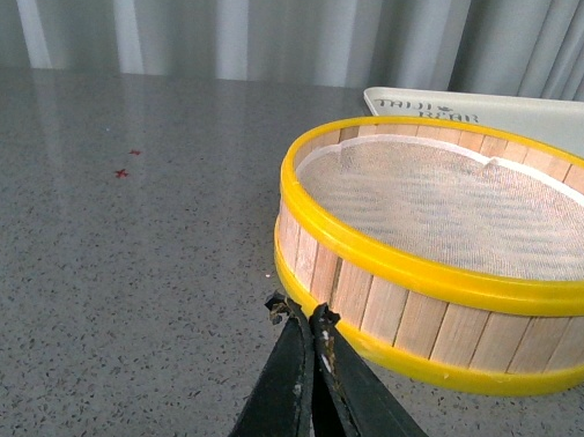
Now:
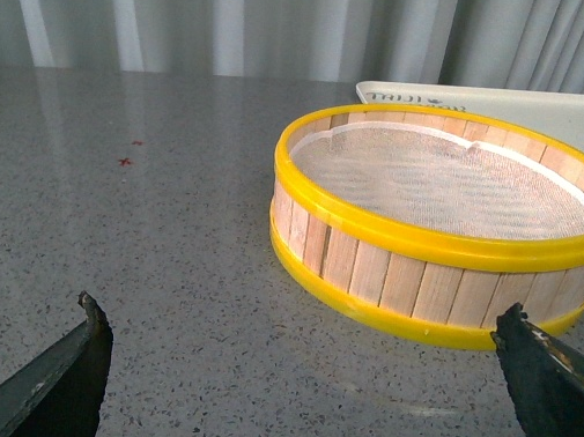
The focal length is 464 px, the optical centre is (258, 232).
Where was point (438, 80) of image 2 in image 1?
[449, 85]
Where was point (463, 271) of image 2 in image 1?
[489, 313]
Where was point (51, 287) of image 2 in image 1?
[36, 317]
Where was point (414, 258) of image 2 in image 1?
[435, 298]
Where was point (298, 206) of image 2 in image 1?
[306, 233]
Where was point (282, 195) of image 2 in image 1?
[288, 219]
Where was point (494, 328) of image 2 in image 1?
[521, 374]
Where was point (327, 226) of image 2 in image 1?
[338, 257]
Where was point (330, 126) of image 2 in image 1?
[338, 140]
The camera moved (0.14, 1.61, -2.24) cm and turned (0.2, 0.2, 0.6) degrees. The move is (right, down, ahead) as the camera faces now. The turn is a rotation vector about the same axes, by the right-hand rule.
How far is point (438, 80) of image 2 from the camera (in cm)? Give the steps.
In image 1: (449, 85)
Lens distortion: small
Corrected for the turn = (449, 85) rotated by (-0.2, -0.2, -0.6) degrees = (445, 85)
Shift in x = 445 - 438 = 7 px, too small to triangulate
Depth: about 73.7 cm
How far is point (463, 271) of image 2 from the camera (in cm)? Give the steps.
In image 1: (489, 313)
Lens distortion: small
Corrected for the turn = (489, 313) rotated by (-0.2, -0.2, -0.6) degrees = (488, 312)
Shift in y = 312 - 271 = 41 px
Pixels from centre = 312 - 232 = 80 px
Depth = (focal length * move down - pixels from centre * move ahead) / shift = (464 * 1.61 - 80 * (-2.24)) / 41 = (747.04 - (-179.2)) / 41 = 926.24 / 41 = 22.6 cm
